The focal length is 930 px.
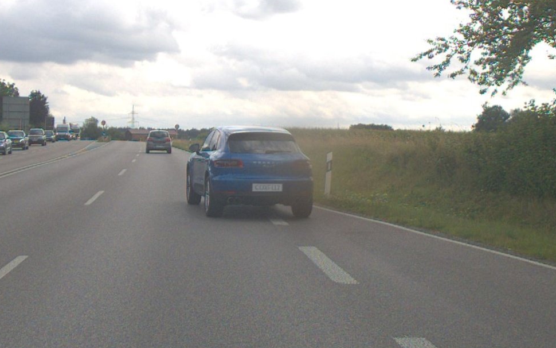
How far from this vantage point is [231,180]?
51.1 ft

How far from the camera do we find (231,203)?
1574cm

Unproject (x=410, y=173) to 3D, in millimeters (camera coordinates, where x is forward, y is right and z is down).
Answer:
(25111, 3524, -16)

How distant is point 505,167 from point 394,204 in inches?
104

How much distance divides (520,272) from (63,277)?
16.7 feet

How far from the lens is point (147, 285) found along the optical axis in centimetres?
912

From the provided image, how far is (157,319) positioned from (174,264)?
305 centimetres

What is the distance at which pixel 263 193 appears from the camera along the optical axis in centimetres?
1562

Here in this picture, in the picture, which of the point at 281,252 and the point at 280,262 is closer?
the point at 280,262

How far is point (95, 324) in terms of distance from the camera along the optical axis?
7.29 metres

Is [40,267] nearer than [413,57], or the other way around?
[40,267]

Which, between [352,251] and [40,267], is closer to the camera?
[40,267]

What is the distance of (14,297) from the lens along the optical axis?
8406 mm

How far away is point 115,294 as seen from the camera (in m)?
8.65

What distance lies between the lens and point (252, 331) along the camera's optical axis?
7199mm

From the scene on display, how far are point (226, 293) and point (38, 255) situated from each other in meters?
3.26

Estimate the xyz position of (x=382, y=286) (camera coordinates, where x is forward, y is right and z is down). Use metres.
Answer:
(9.38, 1.03, 1.06)

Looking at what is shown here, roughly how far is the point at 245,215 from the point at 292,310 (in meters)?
8.93

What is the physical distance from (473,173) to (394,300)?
1368cm

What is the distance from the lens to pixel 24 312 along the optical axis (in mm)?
7772

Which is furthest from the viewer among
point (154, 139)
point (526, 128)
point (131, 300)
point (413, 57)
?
point (154, 139)

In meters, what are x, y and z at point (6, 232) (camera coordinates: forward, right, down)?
(13.65, -4.06, 0.83)

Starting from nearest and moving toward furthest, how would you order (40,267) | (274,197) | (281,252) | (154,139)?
(40,267) < (281,252) < (274,197) < (154,139)
